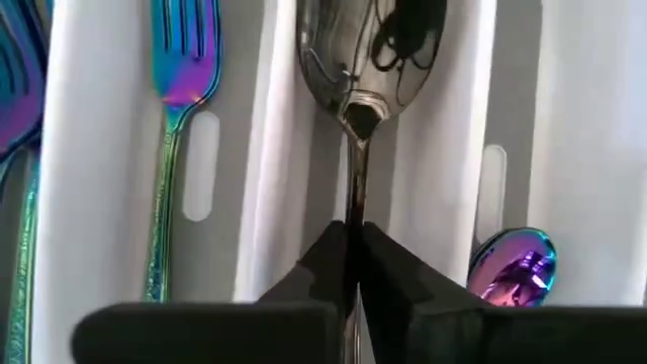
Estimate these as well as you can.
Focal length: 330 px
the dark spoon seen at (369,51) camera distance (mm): 95
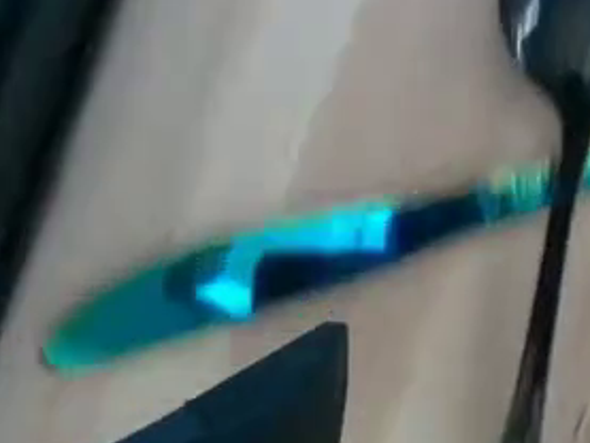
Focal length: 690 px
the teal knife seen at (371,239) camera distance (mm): 167
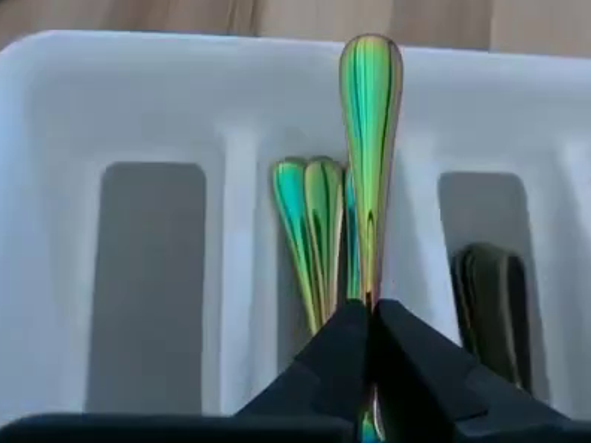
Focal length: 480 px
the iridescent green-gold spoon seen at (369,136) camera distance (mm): 111
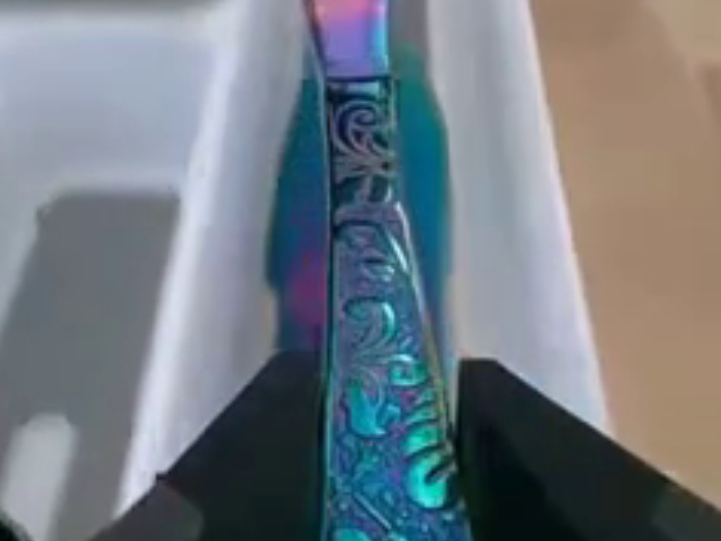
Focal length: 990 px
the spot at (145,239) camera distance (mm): 222
